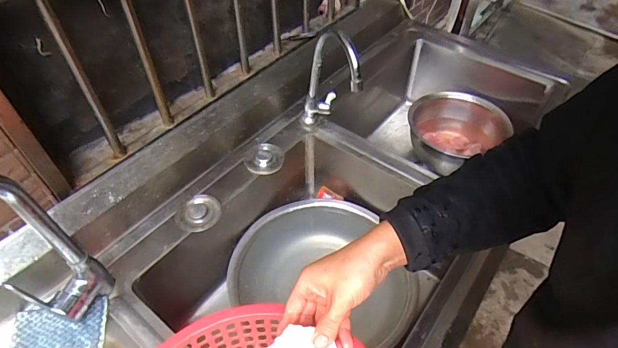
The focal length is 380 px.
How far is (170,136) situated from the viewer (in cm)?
69.8

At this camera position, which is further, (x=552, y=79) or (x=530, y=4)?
(x=530, y=4)

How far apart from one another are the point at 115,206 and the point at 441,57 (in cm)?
99.6

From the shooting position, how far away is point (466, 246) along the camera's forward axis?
432mm

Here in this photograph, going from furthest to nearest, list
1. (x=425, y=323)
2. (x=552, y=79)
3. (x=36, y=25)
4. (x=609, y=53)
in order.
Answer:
(x=609, y=53) → (x=552, y=79) → (x=425, y=323) → (x=36, y=25)

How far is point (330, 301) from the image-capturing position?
0.412 metres

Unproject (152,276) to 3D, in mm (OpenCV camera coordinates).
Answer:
(-279, 183, 683)

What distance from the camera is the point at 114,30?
60.7cm

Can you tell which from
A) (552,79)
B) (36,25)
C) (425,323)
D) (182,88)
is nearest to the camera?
(36,25)

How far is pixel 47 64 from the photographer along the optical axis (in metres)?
0.562

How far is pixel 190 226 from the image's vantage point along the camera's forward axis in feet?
2.300

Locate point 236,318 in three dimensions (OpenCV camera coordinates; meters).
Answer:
(-0.093, 0.185, 0.491)

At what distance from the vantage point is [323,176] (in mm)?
986

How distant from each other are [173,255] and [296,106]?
1.475 ft

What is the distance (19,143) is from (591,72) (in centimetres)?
261.2

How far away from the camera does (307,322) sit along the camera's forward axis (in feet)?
1.528

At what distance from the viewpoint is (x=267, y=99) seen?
32.63 inches

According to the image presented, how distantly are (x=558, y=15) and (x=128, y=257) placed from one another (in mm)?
2629

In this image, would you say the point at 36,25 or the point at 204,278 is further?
the point at 204,278

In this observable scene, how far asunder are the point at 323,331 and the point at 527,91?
989mm

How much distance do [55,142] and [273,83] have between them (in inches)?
16.51

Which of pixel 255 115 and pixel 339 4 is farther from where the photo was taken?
pixel 339 4

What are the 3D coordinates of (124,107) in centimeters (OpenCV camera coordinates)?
(-34.3, -12.4, 71.1)
